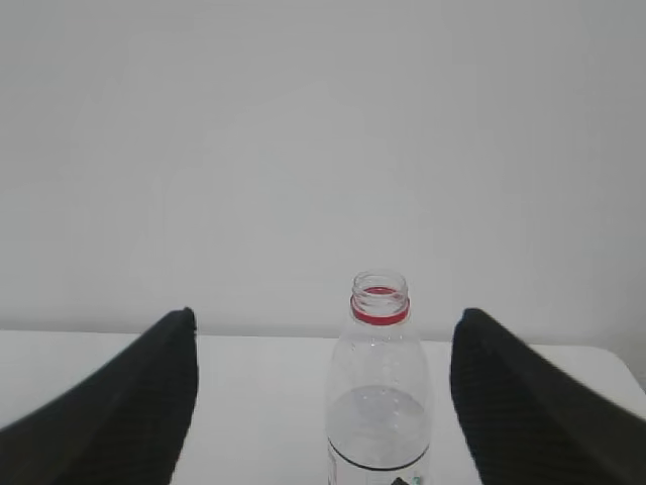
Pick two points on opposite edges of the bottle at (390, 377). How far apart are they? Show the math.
Physical span ~ 5.7 cm
Opposite edges: (327, 377), (428, 377)
Span in the image = 428 - 327 = 101 px
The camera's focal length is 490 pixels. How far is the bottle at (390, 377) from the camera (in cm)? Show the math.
Depth = focal length * physical span / span in the image = 490 * 5.7 / 101 = 27.7 cm
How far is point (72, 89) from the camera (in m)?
0.484
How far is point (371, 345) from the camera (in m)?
0.259
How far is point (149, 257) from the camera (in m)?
0.562
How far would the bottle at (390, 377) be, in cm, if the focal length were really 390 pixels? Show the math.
Depth = focal length * physical span / span in the image = 390 * 5.7 / 101 = 22.0 cm
